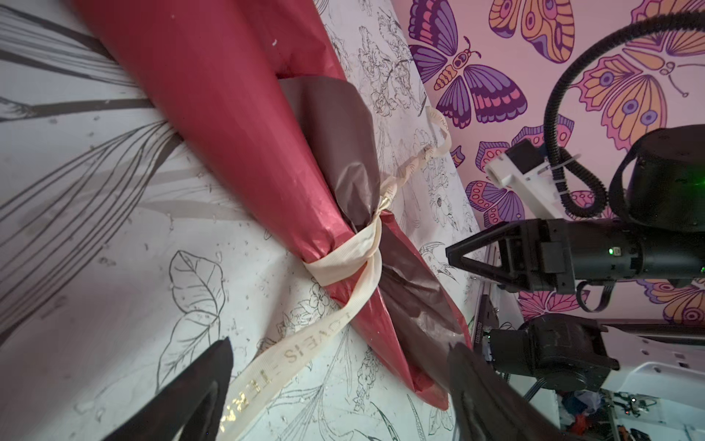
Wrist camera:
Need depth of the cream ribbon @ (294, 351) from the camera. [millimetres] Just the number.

163

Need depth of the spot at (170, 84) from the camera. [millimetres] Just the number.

122

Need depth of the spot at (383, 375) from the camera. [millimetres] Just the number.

243

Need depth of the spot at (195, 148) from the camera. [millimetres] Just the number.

141

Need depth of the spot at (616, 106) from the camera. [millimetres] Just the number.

442

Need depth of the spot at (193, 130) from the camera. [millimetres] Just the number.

132

